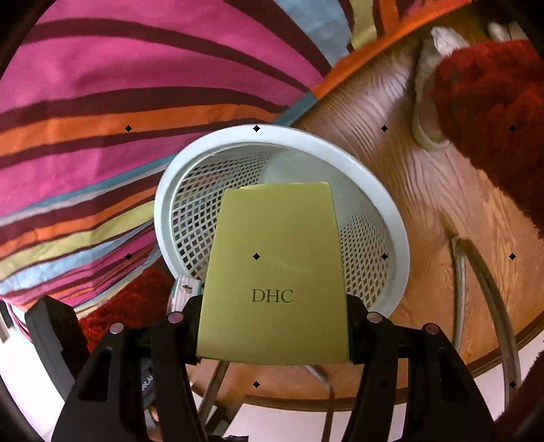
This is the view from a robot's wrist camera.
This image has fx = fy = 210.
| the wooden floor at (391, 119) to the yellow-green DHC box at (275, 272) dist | 334mm |
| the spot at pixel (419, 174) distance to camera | 292mm |
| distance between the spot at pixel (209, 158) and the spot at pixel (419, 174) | 333mm |
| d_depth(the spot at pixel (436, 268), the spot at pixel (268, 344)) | 267mm |
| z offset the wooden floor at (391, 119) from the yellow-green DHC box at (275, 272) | 192mm |
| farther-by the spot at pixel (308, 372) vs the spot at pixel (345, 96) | 357mm |
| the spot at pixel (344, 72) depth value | 181mm |
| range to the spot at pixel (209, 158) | 163mm |
